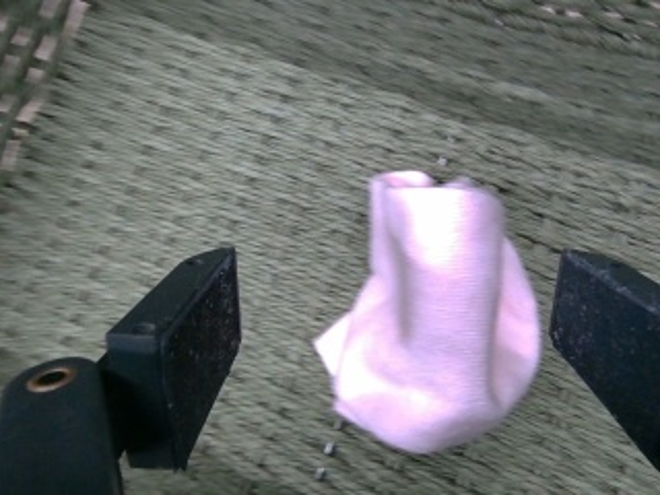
Q1. How wide must the gripper open to fit around the pink cloth? A rough figure will do.
A1. Somewhere near 6 cm.

Q2. The pink cloth is how far from the camera? A rough figure will do.
A2. It's 12 cm away.

